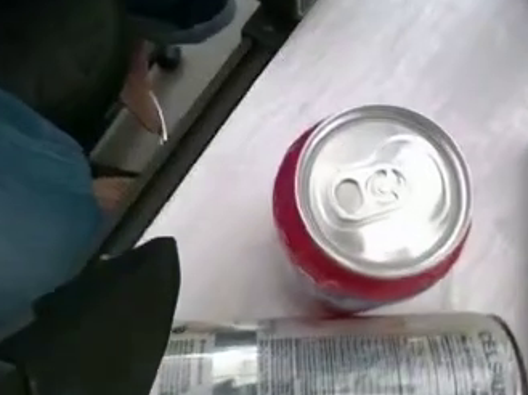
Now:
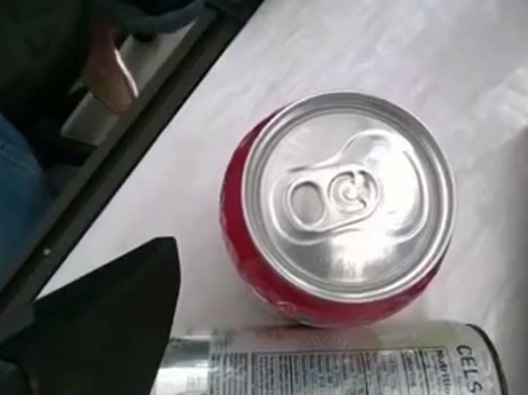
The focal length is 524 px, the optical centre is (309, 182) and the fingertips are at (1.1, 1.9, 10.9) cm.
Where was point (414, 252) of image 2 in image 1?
[440, 236]
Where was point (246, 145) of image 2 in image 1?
[296, 149]
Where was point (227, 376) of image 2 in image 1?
[274, 359]
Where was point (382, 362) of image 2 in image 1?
[411, 346]
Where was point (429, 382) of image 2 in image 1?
[454, 363]
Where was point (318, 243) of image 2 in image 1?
[358, 229]
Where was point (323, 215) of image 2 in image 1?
[362, 206]
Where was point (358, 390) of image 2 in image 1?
[391, 370]
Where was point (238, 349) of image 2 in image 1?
[282, 335]
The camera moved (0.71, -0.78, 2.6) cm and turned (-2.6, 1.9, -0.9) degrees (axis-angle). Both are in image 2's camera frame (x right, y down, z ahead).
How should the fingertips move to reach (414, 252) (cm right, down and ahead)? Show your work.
Same point in image 1: (440, 236)
Lens distortion: small
Corrected for the turn = (440, 236) rotated by (2.6, -1.9, 0.9) degrees = (421, 214)
Shift in y = 214 − 252 = -38 px
Pixels from centre = 214 − 182 = 32 px
Depth = (focal length × move down − pixels from centre × move ahead) / shift = (524 × (-0.78) − 32 × 2.6) / (-38) = (-408.72 − 83.2) / (-38) = -491.92 / (-38) = 12.9 cm
Right of the camera = (x − centre x) × depth / focal length = (414 − 309) × 12.9 / 524 = 2.6 cm
Down from the camera = (y − centre y) × depth / focal length = (252 − 182) × 12.9 / 524 = 1.7 cm
From the fingertips = (right, down, depth) − fingertips = (2.6, 1.7, 12.9) − (1.1, 1.9, 10.9) = (1.5, -0.2, 2.0) cm
Would the fingertips close on that exact spot? no
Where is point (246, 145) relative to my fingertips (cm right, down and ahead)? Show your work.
Same point in image 1: (296, 149)
Lens distortion: small
Corrected for the turn = (296, 149) rotated by (2.6, -1.9, 0.9) degrees = (279, 125)
Shift in x = 279 − 246 = 33 px
Pixels from centre = 279 − 309 = -30 px
Depth = (focal length × move right − pixels from centre × move ahead) / shift = (524 × 0.71 − (-30) × 2.6) / 33 = (372.04 − (-78)) / 33 = 450.04 / 33 = 13.6 cm
Right of the camera = (x − centre x) × depth / focal length = (246 − 309) × 13.6 / 524 = -1.6 cm
Down from the camera = (y − centre y) × depth / focal length = (145 − 182) × 13.6 / 524 = -1.0 cm
From the fingertips = (right, down, depth) − fingertips = (-1.6, -1.0, 13.6) − (1.1, 1.9, 10.9) = (-2.7, -2.9, 2.7) cm
Would the fingertips close on that exact spot? no
